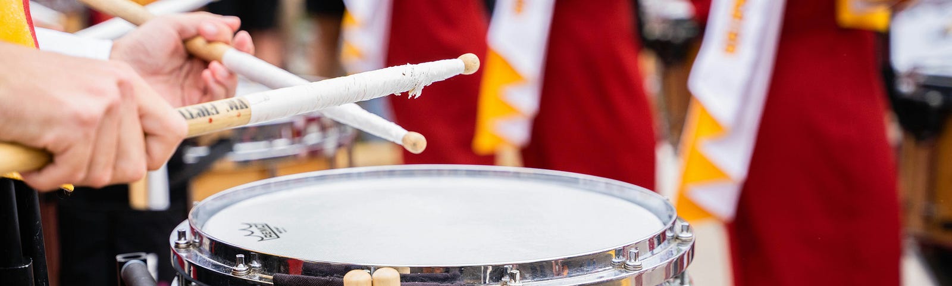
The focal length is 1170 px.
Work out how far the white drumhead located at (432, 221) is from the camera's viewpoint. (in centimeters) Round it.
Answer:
Roughly 89 cm.
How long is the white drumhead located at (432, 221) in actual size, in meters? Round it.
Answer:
I'd say 0.35 m.
